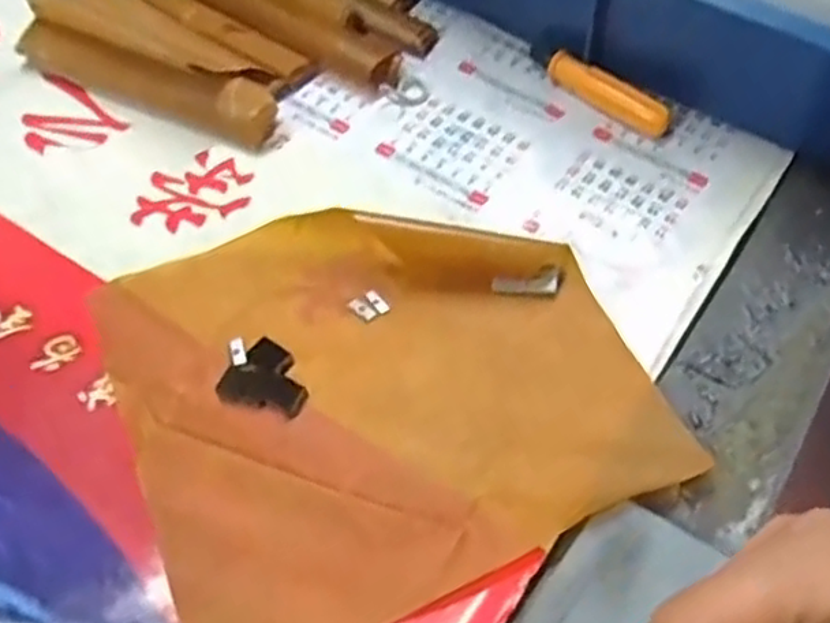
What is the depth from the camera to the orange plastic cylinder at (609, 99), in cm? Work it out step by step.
Edges: (547, 62), (670, 128)
True span across the view ≈ 7.0 cm
Apparent span = √((670 - 547)² + (128 - 62)²) = 140 px
Focal length ≈ 840 px
Distance from the camera = focal length × true span / apparent span = 840 × 7.0 / 140 = 42.0 cm
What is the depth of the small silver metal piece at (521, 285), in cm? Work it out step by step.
Edges: (491, 290), (561, 276)
True span across the view ≈ 3.1 cm
Apparent span = √((561 - 491)² + (290 - 276)²) = 71 px
Distance from the camera = focal length × true span / apparent span = 840 × 3.1 / 71 = 36.7 cm
